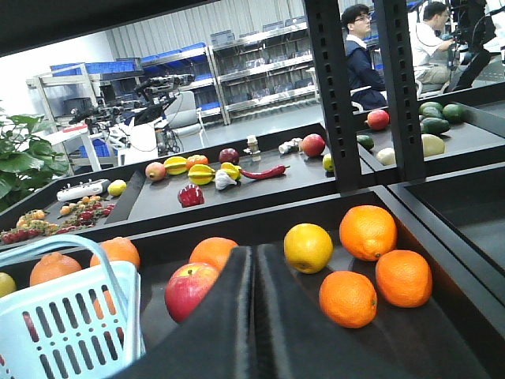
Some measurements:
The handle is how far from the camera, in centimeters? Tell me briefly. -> Around 35 cm.
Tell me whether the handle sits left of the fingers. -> Yes
